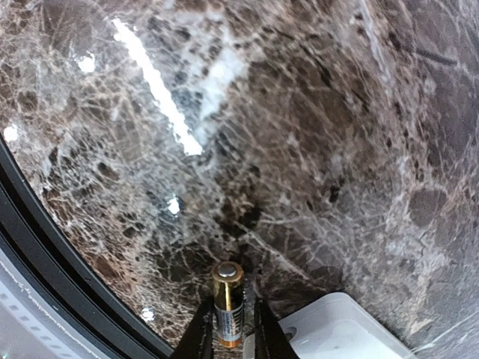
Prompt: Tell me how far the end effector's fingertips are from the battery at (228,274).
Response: 2.6 cm

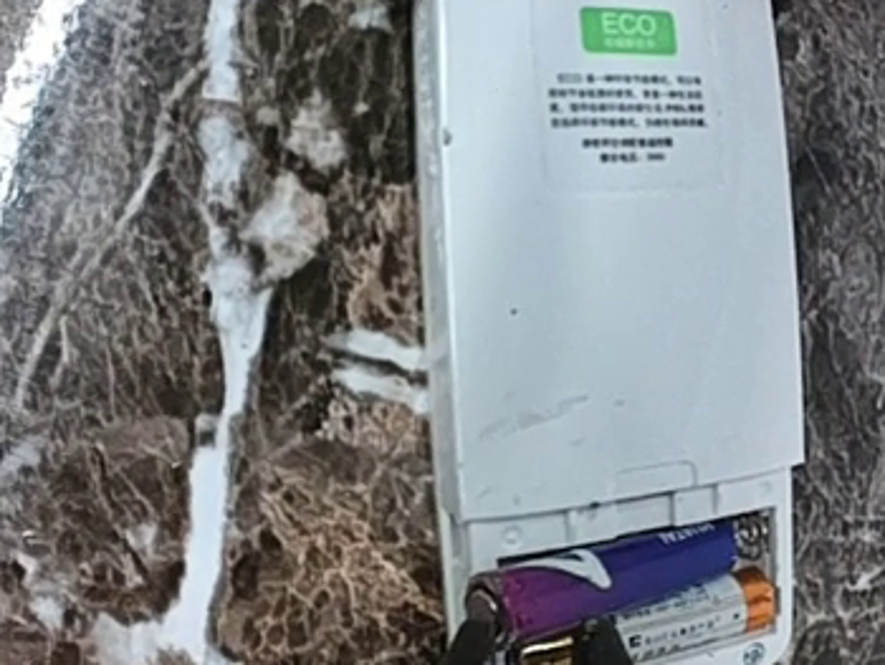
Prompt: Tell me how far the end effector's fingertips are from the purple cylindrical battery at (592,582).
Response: 1.5 cm

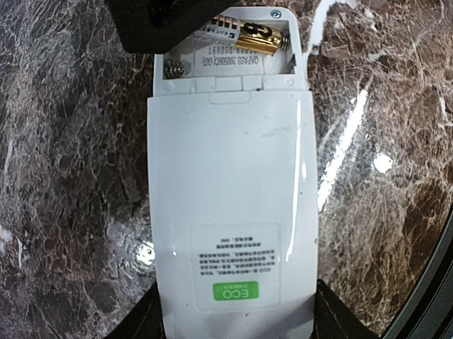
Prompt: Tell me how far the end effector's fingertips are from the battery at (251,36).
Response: 9.7 cm

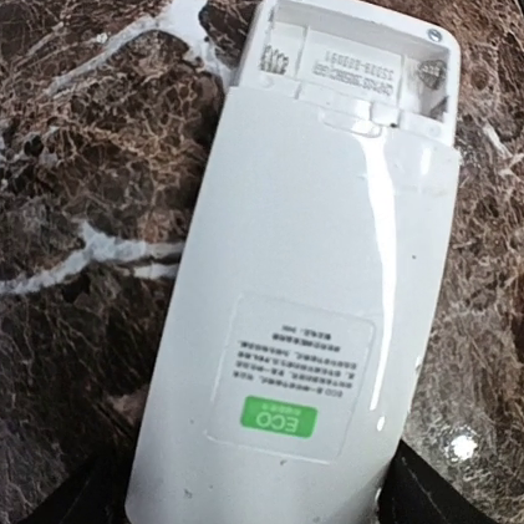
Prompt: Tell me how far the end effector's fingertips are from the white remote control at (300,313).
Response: 4.2 cm

